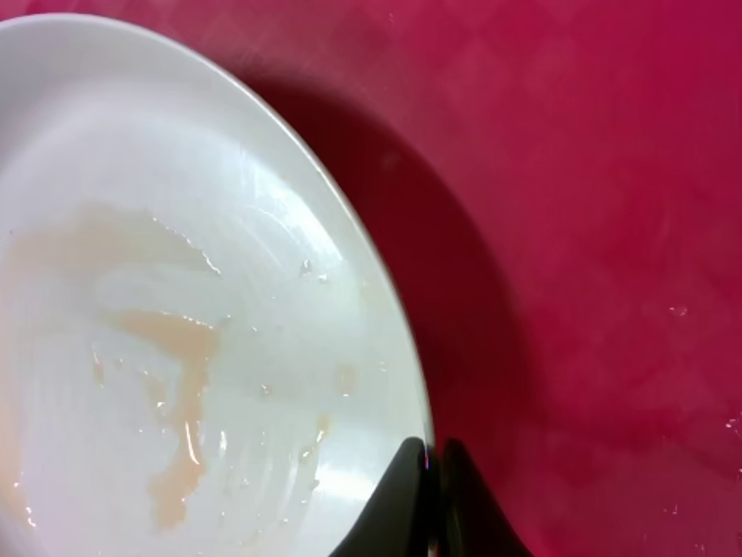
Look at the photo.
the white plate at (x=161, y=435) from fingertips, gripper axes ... left by 7.2 cm / down by 2.2 cm / forward by 3.0 cm
